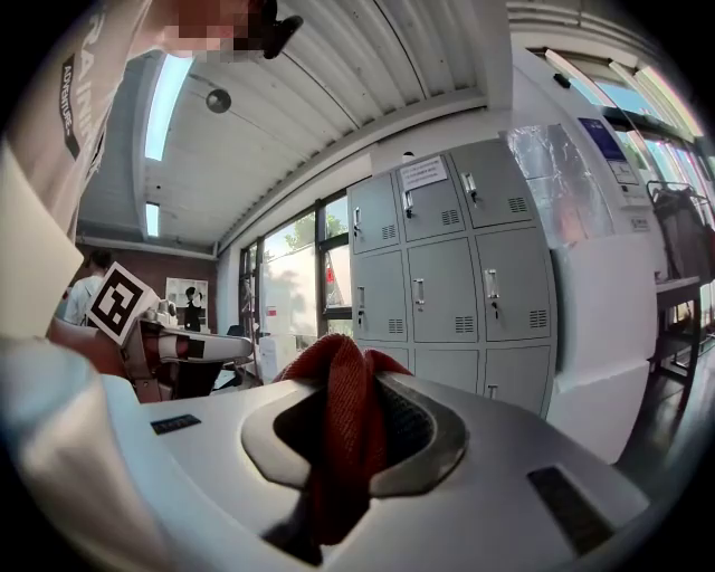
Along the camera's viewing axis, the lockers @ (447, 269) are 65.1 cm out.
Seen from the camera, the cloth @ (336, 426) lies at a depth of 7.1 cm.
Measured point to point, the lockers @ (447, 269) and the cloth @ (336, 426) are 70.6 cm apart.
From the viewpoint of this photo, the spot at (310, 334) is 215.1 cm away.
A string stretched from the spot at (410, 279) to the spot at (318, 211) would measure 189.4 cm.
Along the viewing axis, the spot at (401, 251) lies beyond the spot at (339, 356) by 67.6 cm.
